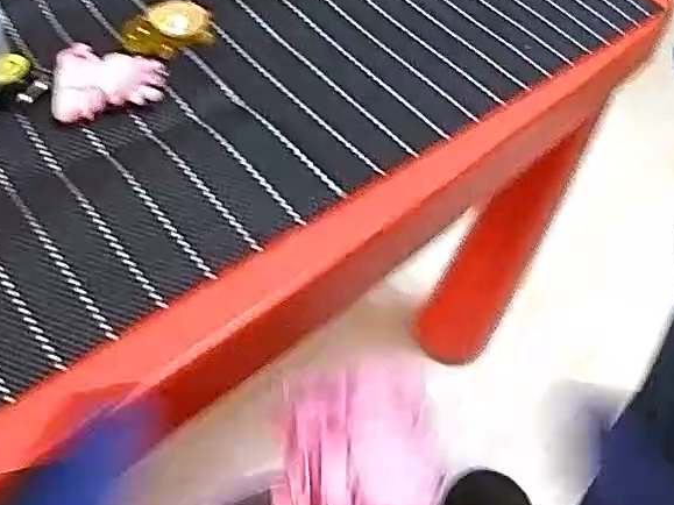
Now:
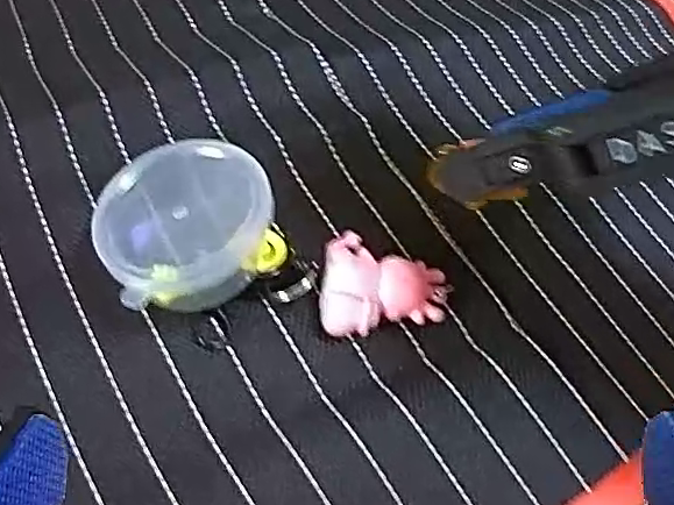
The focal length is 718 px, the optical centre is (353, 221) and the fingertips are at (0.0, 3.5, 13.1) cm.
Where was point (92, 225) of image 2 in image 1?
out of view
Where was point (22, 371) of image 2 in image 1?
out of view
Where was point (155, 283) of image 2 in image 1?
out of view
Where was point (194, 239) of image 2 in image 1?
out of view
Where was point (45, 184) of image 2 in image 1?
out of view
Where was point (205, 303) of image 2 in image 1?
out of view
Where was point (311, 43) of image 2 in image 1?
out of view
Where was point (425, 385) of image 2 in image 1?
[147, 152]
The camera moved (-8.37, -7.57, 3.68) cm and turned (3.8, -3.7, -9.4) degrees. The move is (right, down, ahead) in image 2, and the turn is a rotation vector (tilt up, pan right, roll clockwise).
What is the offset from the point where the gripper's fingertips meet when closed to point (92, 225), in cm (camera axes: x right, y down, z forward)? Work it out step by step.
In image 1: out of view, so can't triangulate
Estimated depth ~ 22.4 cm
Right of the camera ~ -8.5 cm
Down from the camera ~ 0.1 cm
Offset = (right, down, depth) - fingertips = (-8.5, 0.1, 22.4) - (0.0, 3.5, 13.1) = (-8.5, -3.4, 9.3) cm
Between the fingers? no
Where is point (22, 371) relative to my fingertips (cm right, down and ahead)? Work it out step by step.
In image 1: out of view, so can't triangulate
Estimated depth ~ 20.6 cm
Right of the camera ~ -10.4 cm
Down from the camera ~ 4.7 cm
Offset = (right, down, depth) - fingertips = (-10.4, 4.7, 20.6) - (0.0, 3.5, 13.1) = (-10.4, 1.2, 7.5) cm
Between the fingers? no
